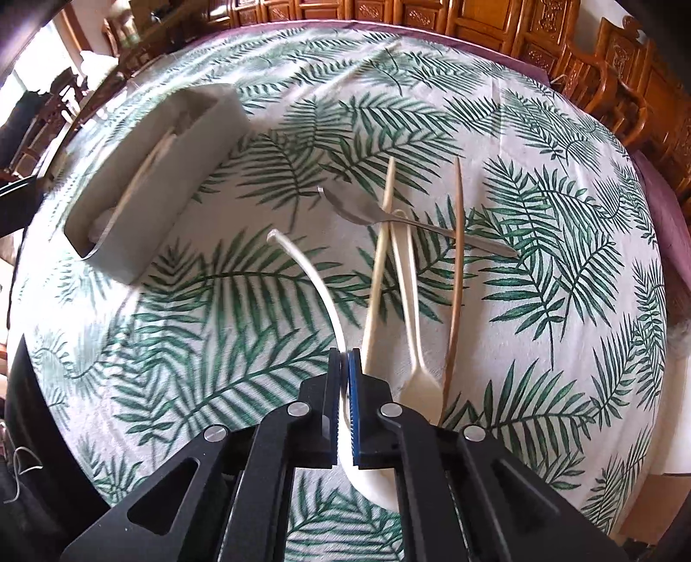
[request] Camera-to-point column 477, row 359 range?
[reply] Roughly 143 mm
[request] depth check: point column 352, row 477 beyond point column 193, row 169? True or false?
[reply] False
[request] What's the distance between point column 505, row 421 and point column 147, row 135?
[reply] Roughly 419 mm
